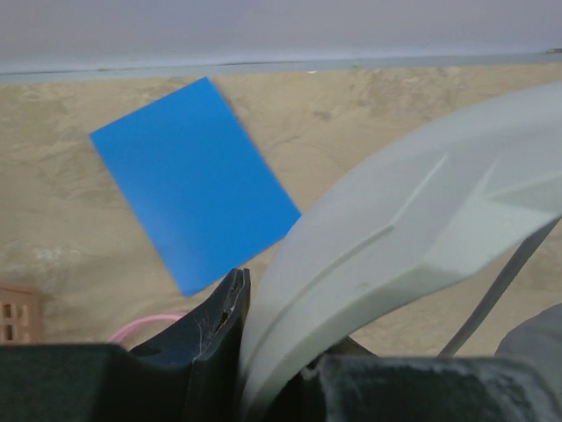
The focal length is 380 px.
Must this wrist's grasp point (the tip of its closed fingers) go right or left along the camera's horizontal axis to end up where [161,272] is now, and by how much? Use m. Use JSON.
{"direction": "left", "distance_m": 0.127}

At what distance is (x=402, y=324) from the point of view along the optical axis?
16.27 inches

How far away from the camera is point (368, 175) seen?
71 millimetres

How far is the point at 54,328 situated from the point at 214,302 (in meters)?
0.376

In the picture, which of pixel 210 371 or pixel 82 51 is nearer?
pixel 210 371

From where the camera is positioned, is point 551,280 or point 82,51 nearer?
point 551,280

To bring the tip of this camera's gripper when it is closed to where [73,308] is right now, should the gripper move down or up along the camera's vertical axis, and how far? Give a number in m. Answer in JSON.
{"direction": "down", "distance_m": 0.077}

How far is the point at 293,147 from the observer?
0.474 m

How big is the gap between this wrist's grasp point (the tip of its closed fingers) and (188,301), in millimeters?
287

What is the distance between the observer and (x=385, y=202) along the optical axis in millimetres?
64

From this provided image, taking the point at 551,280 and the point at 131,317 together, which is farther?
the point at 551,280

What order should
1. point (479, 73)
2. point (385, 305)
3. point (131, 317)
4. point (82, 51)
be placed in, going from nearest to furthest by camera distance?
1. point (385, 305)
2. point (131, 317)
3. point (82, 51)
4. point (479, 73)

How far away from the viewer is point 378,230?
2.40 inches

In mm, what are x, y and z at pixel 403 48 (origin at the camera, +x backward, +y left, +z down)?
(-528, -173, -228)

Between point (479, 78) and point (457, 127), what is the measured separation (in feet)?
1.800

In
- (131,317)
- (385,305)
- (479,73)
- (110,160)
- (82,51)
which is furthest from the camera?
(479,73)

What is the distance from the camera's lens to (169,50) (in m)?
0.490

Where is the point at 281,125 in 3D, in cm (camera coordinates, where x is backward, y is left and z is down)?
(-48.2, -0.1, -10.9)

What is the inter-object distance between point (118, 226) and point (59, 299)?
97mm

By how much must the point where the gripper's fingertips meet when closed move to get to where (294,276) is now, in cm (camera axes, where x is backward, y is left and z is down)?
(7.8, -0.8, -1.4)

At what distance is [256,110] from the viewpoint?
0.487m

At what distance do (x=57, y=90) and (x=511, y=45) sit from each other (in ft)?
2.070

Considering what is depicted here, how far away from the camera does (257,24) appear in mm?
464

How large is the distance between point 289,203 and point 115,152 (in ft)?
0.693

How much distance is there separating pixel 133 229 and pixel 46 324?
0.429ft

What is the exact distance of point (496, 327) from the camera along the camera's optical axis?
0.418 m

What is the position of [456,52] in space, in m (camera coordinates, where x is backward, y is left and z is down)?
(-0.541, -0.254, -0.229)
